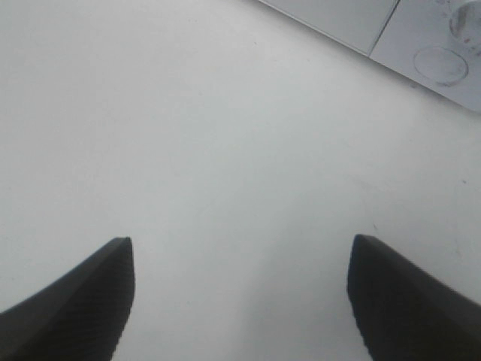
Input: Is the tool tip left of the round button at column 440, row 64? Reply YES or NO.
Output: YES.
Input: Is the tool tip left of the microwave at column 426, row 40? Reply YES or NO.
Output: YES.
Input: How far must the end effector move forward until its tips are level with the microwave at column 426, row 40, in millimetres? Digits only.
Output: 160
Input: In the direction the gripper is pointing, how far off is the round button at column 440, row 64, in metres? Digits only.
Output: 0.165
